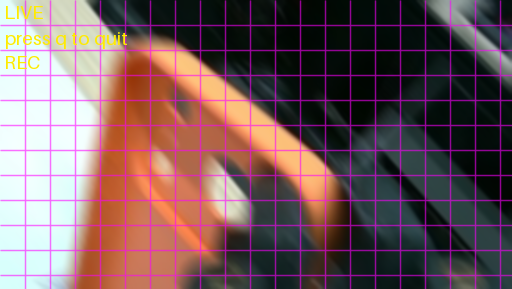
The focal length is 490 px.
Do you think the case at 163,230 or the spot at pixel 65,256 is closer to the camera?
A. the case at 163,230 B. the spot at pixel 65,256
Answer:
A
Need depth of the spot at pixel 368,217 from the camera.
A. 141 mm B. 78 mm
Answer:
B
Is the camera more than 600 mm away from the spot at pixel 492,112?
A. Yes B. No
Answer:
A
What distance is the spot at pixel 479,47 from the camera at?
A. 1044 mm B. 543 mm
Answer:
A
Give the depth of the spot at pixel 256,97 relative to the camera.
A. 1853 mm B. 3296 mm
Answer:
A
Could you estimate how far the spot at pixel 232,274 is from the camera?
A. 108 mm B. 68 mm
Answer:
B
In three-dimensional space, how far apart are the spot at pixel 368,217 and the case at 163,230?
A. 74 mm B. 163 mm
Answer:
A
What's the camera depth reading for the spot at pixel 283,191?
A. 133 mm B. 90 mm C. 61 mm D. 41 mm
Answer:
B
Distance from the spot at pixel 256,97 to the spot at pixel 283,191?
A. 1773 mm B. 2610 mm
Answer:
A
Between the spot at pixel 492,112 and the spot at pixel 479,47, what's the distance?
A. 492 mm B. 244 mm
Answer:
A
